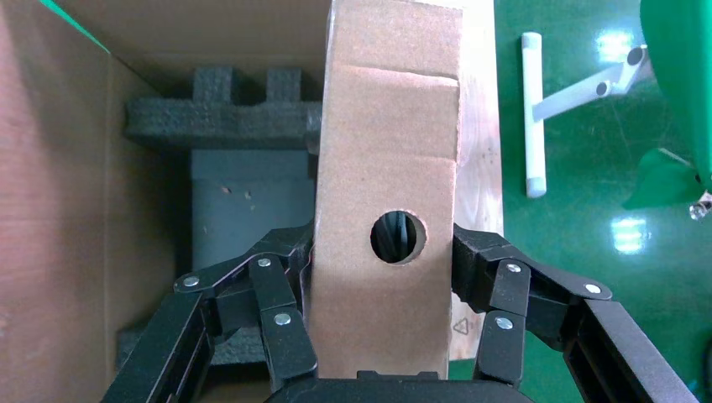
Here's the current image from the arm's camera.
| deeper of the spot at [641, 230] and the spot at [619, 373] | The spot at [641, 230] |
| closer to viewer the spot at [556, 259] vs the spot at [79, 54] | The spot at [79, 54] |
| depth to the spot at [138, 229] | 17.1 in |
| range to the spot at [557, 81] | 47.7 in |
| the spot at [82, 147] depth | 13.3 in |
